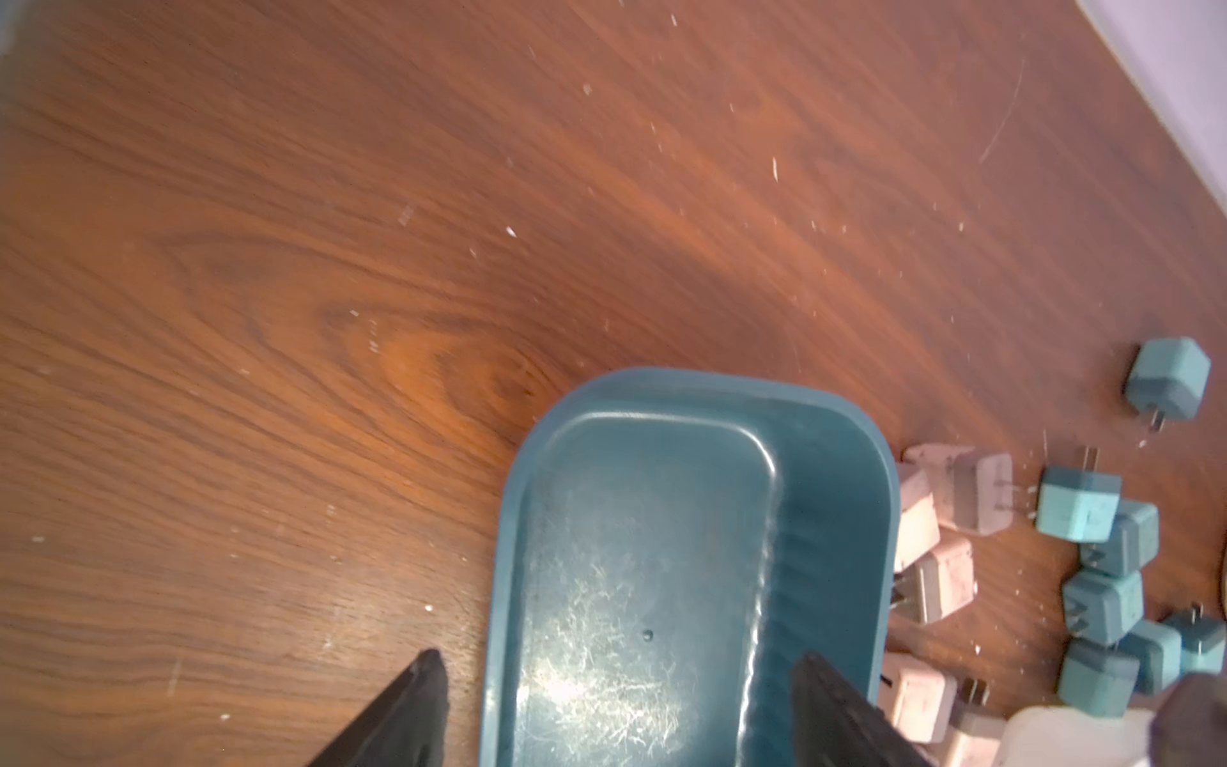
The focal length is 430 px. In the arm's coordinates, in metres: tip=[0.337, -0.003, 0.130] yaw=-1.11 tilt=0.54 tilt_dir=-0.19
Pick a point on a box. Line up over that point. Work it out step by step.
Box: at (663, 564)
Going straight down, the gripper lands at: (531, 500)
Offset right in the picture ≈ 0.066 m
Offset up in the picture ≈ -0.036 m
Picture right, in the arm's axes = (cos(yaw), sin(yaw)) = (cos(-1.11), sin(-1.11)) = (0.445, -0.896)
Picture up, in the arm's axes = (-sin(yaw), cos(yaw)) = (0.896, 0.445)
Move = offset right * picture right + offset up * picture up = 0.066 * (0.445, -0.896) + (-0.036) * (0.896, 0.445) = (-0.003, -0.075) m
New position = tip + move = (0.337, -0.003) + (-0.003, -0.075) = (0.334, -0.078) m
Length of the move = sqrt((-0.003)^2 + (-0.075)^2) = 0.075 m
Already lined up (within 0.02 m)? 0.075 >= 0.02, so no
